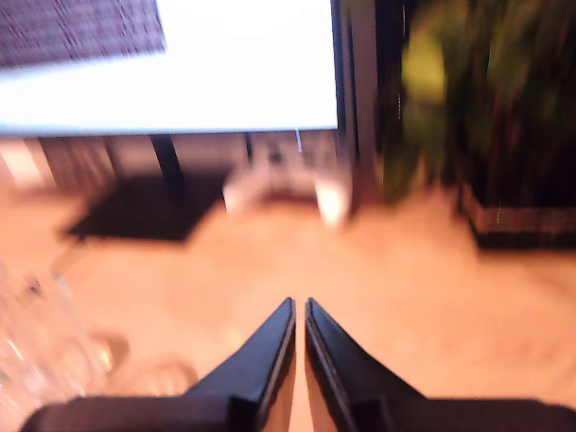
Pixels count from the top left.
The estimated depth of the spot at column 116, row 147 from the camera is 66 centimeters.
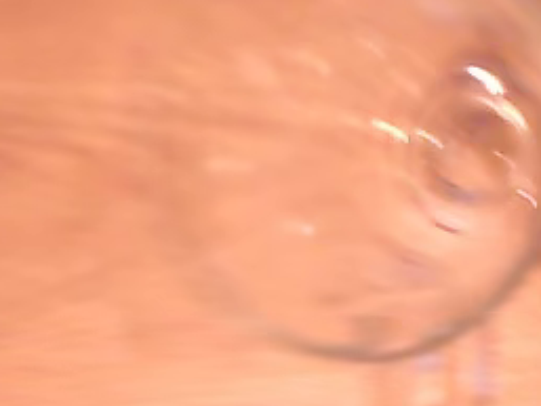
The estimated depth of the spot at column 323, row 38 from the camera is 25 centimeters.
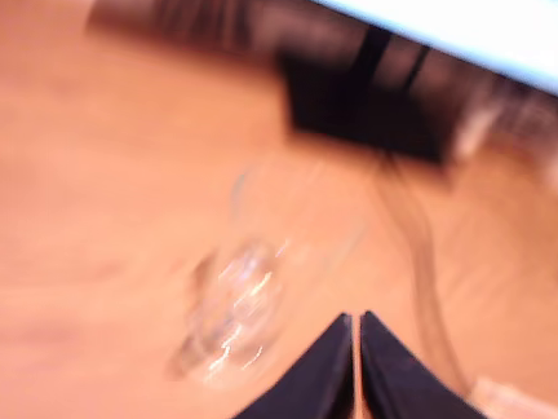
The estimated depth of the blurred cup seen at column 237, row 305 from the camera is 36 centimeters.
